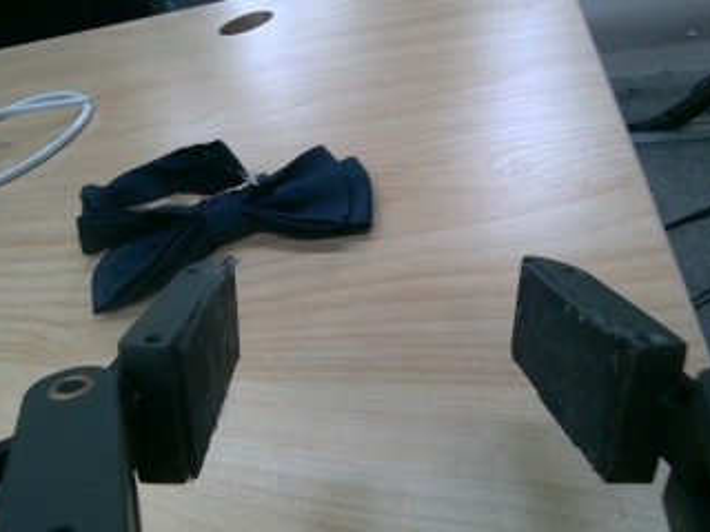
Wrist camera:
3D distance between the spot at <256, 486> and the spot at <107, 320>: 0.098 metres
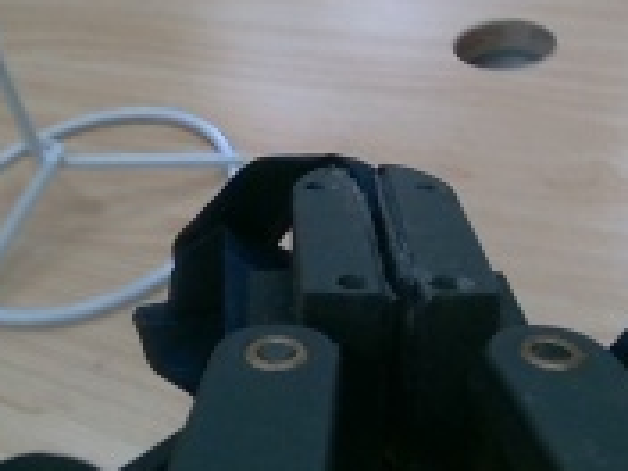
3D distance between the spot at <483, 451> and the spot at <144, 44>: 0.403 metres
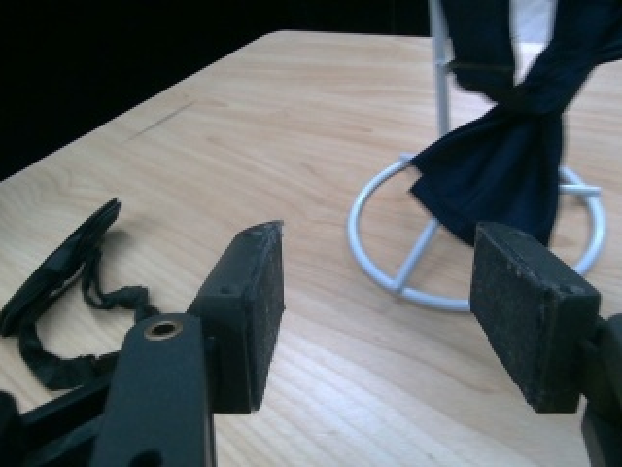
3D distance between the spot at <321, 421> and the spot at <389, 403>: 0.029 metres
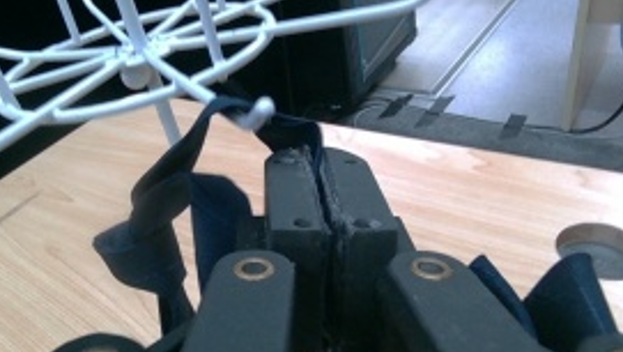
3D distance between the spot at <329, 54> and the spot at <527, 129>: 0.623 metres
